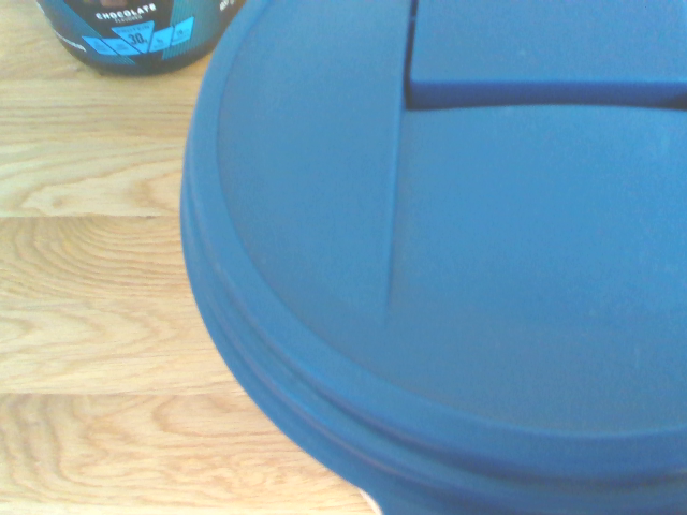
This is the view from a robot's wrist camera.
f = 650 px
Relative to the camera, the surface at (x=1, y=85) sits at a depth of 40.1 cm.
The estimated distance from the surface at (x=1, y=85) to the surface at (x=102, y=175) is 10.2 cm.
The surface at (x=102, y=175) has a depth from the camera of 36.5 cm.
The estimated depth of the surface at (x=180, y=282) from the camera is 33.1 cm.
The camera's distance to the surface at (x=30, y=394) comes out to 31.0 cm.
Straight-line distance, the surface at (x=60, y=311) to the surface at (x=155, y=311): 4.8 cm.
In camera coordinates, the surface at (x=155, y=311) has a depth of 32.5 cm.
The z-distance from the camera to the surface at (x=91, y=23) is 34.9 cm.
